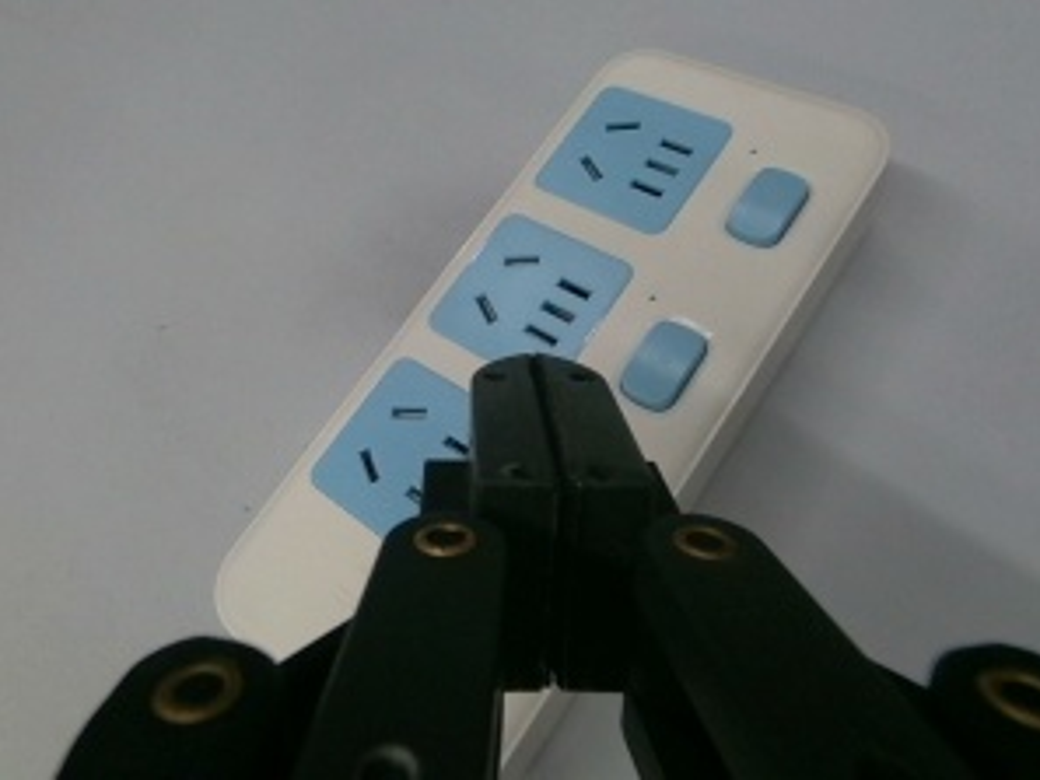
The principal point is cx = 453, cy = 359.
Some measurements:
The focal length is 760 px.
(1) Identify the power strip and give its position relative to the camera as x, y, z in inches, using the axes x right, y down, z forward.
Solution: [1.7, -0.9, 6.4]
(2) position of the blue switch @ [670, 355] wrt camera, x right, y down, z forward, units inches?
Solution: [1.7, 0.0, 5.9]
